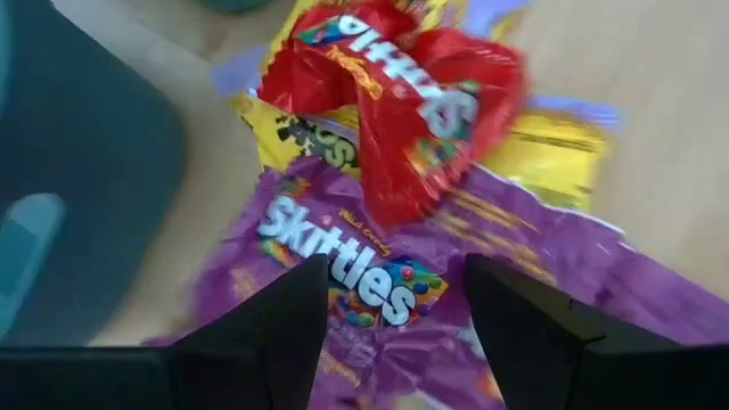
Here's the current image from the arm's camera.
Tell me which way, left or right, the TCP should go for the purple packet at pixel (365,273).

Left.

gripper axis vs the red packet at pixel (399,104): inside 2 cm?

No.

